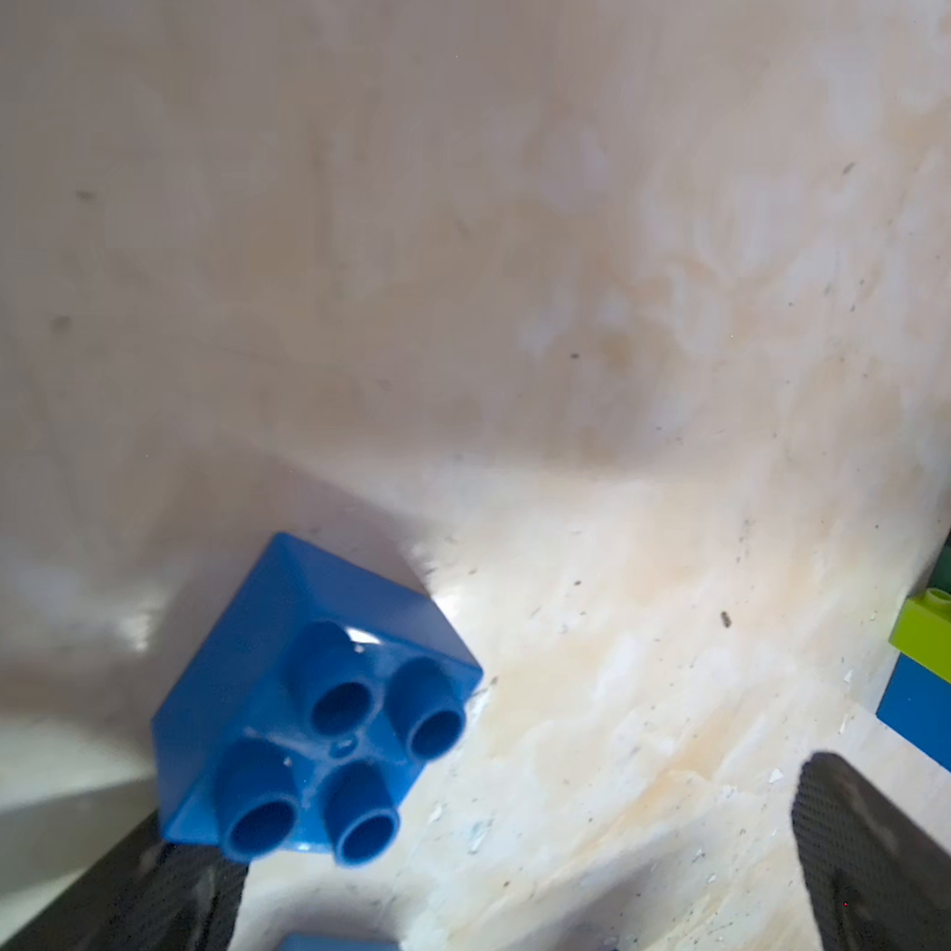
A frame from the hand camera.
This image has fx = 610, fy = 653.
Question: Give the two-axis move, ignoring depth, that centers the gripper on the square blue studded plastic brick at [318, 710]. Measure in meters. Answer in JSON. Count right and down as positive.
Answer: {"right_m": -0.024, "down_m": -0.028}

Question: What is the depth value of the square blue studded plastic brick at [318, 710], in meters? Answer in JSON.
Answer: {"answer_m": 0.074}

